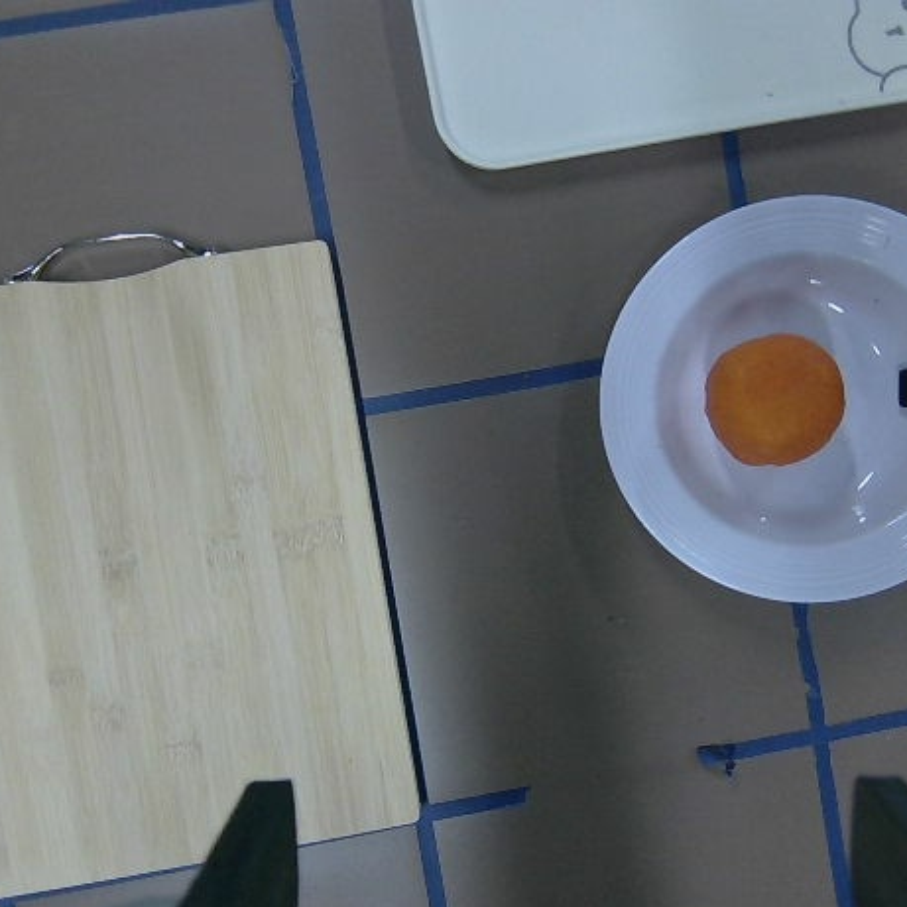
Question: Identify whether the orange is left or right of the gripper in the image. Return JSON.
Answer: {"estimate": "right"}

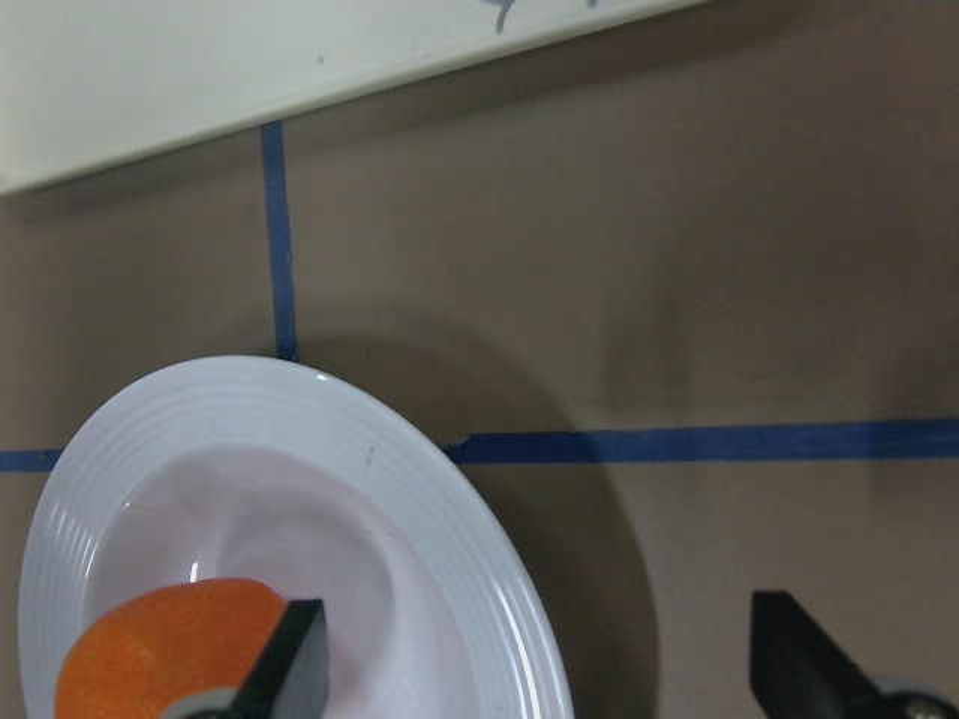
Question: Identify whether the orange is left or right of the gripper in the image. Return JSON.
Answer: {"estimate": "left"}

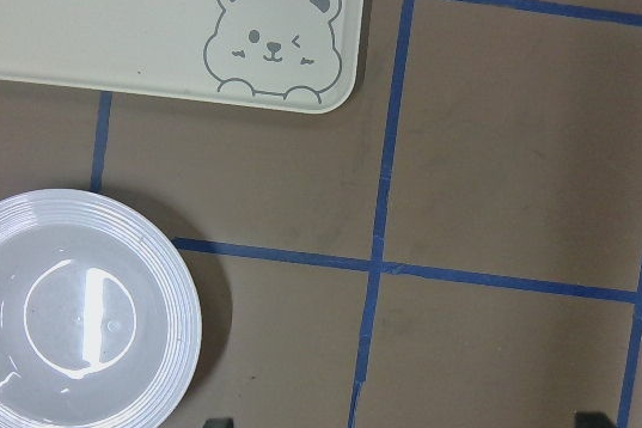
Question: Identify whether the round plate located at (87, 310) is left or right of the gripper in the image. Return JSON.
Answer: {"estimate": "left"}

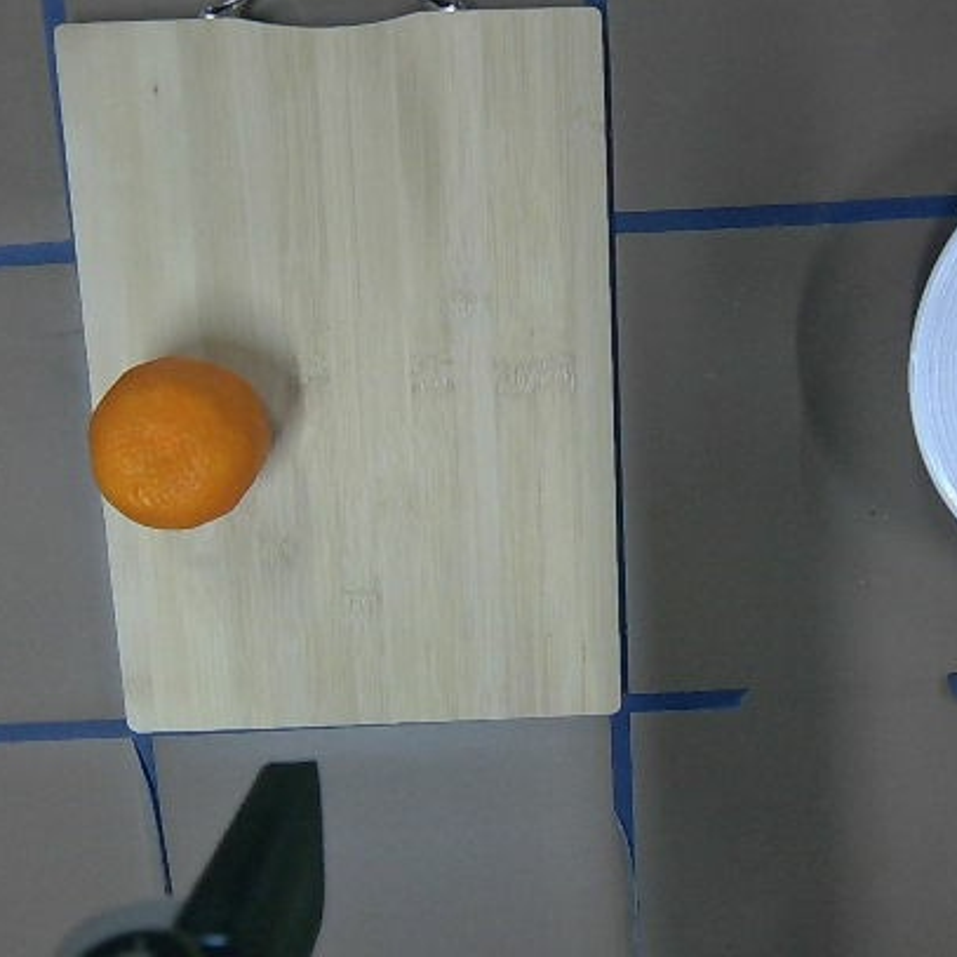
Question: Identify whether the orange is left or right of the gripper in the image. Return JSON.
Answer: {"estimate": "left"}

